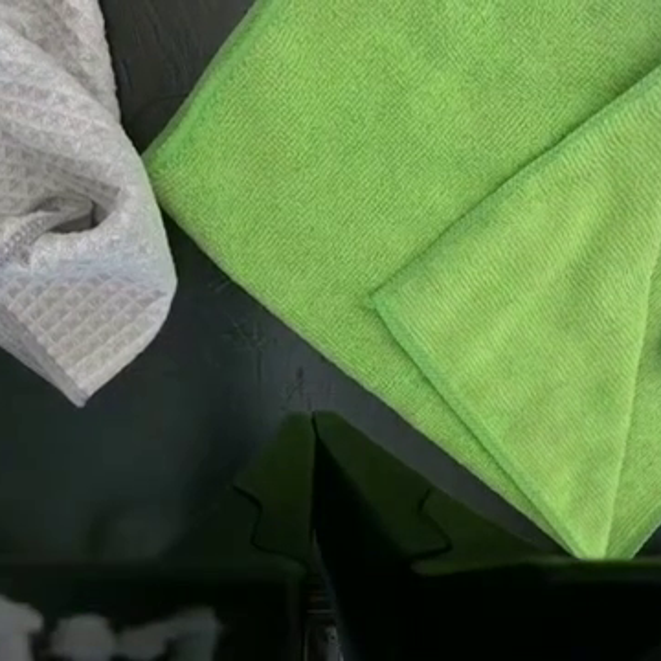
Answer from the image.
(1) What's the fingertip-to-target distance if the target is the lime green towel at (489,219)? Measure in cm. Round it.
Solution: 18
